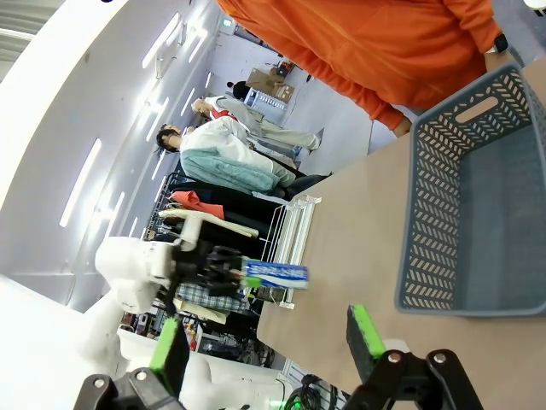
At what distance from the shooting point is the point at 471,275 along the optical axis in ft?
1.314

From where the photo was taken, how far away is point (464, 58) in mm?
465

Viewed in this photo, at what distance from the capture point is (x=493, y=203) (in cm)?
39.5

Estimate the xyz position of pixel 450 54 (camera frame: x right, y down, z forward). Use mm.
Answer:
(349, -308, 471)

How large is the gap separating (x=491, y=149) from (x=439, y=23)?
0.807 feet

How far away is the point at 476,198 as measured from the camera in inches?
17.01

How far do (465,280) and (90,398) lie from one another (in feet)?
1.620

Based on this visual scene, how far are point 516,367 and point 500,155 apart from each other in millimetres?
324

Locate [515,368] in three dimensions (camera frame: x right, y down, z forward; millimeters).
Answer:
(301, 187, 256)

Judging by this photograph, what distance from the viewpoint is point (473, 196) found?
44.0 centimetres

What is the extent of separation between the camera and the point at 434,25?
43.3 cm

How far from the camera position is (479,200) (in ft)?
1.397

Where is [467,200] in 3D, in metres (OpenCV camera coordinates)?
(0.333, -0.024, 0.447)

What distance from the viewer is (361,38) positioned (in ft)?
1.637

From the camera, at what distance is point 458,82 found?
0.533 metres
